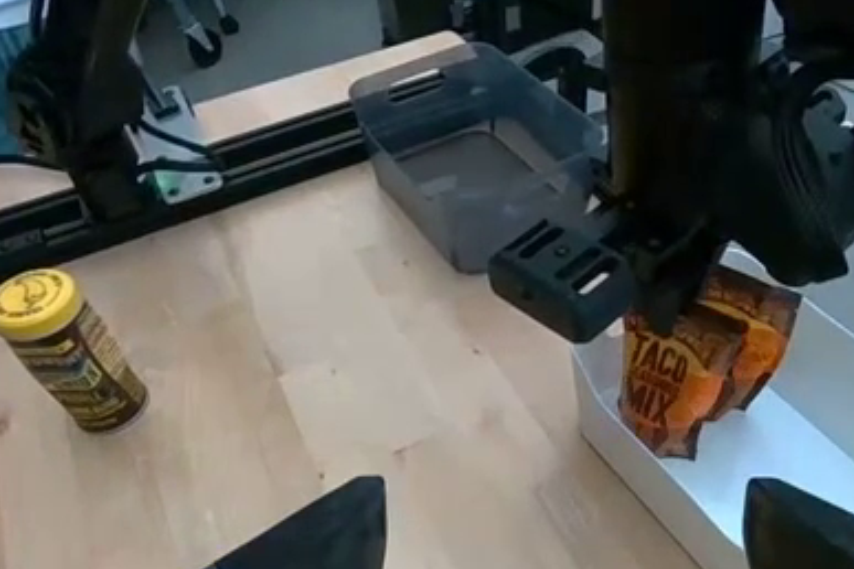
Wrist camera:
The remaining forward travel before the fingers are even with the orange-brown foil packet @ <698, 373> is 10.2 inches.
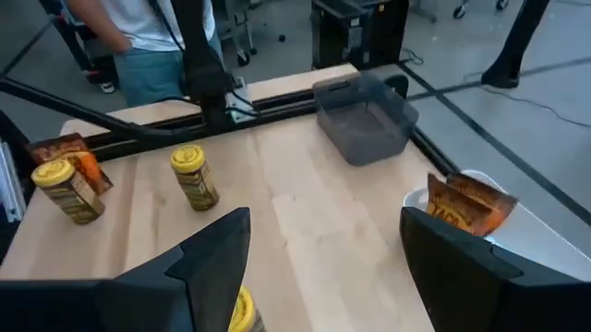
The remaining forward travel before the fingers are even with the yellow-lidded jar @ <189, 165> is 12.0 inches.
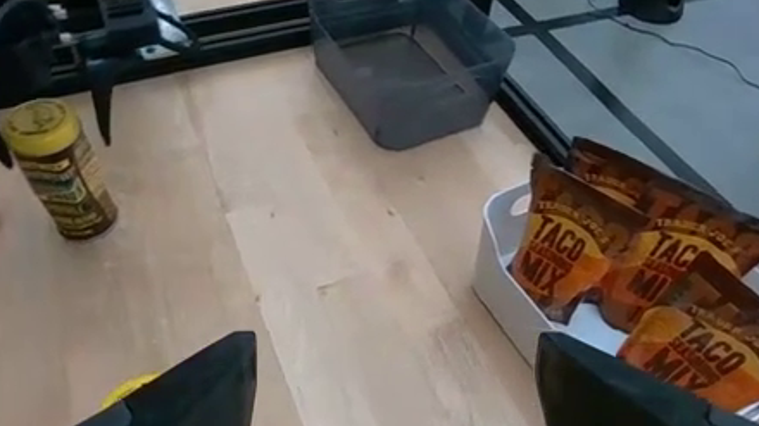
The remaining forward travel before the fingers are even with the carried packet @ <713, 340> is 7.2 inches.
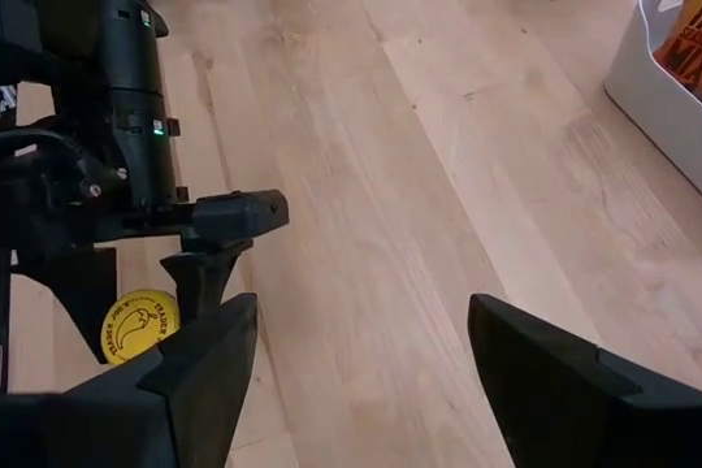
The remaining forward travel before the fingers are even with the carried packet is 9.4 inches.
